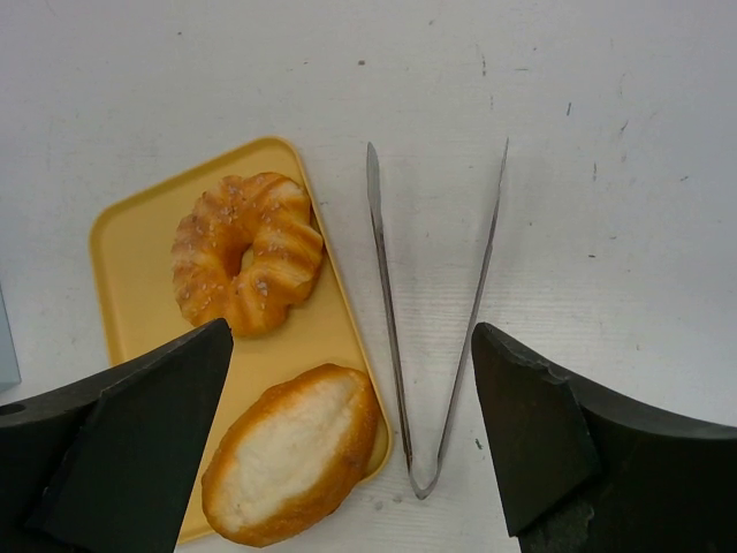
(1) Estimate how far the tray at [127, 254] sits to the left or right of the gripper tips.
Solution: Roughly 22.4 centimetres left.
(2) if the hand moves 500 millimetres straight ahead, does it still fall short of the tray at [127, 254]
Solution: no
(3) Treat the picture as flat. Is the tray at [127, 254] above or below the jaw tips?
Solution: In the picture, the tray at [127, 254] is above the jaw tips.
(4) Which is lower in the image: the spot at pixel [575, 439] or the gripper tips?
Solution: In the image, the spot at pixel [575, 439] appears lower than the gripper tips.
